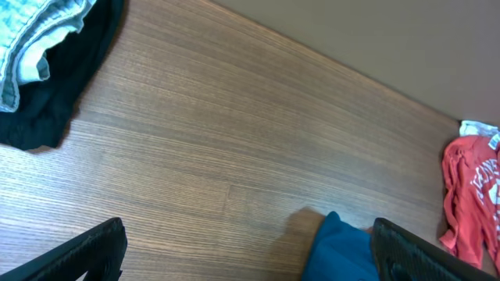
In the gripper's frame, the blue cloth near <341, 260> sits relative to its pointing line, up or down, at 23.6 centimetres down.
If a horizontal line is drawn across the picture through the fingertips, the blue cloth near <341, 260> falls below it.
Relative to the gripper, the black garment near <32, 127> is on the left.
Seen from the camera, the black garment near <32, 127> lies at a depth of 26.3 centimetres.
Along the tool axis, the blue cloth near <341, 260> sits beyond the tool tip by 17.5 centimetres.
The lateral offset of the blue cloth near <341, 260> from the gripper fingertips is 12.8 centimetres to the right.
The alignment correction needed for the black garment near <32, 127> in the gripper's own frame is 22.9 centimetres to the left and 3.1 centimetres down.
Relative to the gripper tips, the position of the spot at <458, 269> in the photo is lower.
